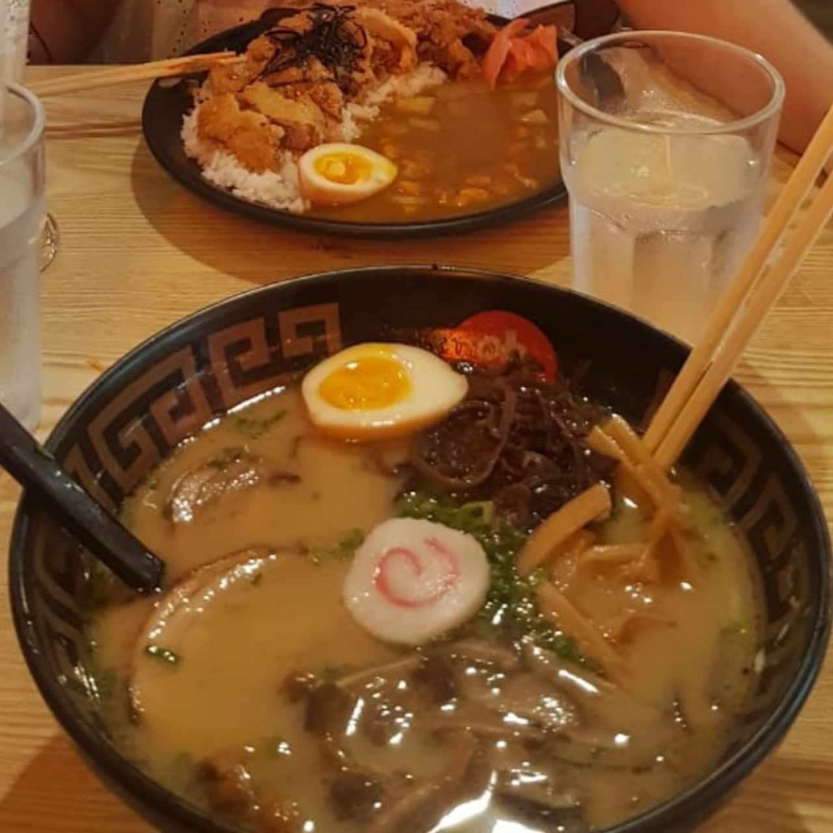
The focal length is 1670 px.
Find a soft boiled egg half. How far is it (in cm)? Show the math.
Pixel: (381, 392)
Endpoints: (304, 398), (467, 383)
Size in the image = sqrt((467 - 304)**2 + (398 - 383)**2) = 164 px
True size ~ 6.1 cm
Depth = focal length * true size / size in the image = 1670 * 6.1 / 164 = 62.1 cm
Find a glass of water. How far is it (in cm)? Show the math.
Pixel: (663, 168)
Endpoints: (658, 326), (671, 33)
Size in the image = sqrt((671 - 658)**2 + (326 - 33)**2) = 293 px
True size ~ 12.0 cm
Depth = focal length * true size / size in the image = 1670 * 12.0 / 293 = 68.4 cm
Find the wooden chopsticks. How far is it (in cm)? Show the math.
Pixel: (133, 73)
Endpoints: (31, 90), (243, 56)
Size in the image = sqrt((243 - 31)**2 + (90 - 56)**2) = 215 px
True size ~ 10.7 cm
Depth = focal length * true size / size in the image = 1670 * 10.7 / 215 = 83.1 cm
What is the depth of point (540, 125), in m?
0.876
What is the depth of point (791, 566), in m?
0.540
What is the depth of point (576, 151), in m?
0.684
